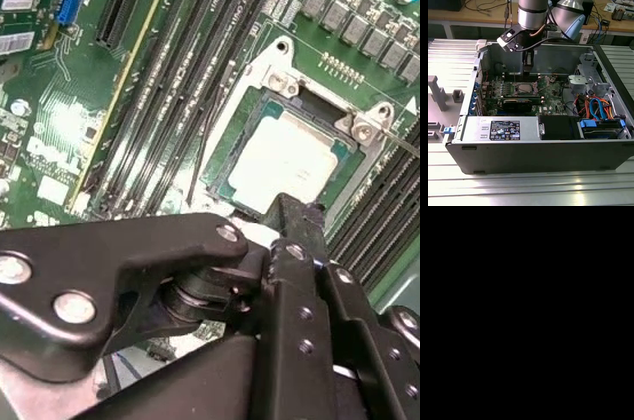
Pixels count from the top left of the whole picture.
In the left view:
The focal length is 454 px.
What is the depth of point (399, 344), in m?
0.101
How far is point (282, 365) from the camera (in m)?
0.076
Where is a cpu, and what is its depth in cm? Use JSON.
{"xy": [283, 163], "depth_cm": 21.5}
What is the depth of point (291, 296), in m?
0.098
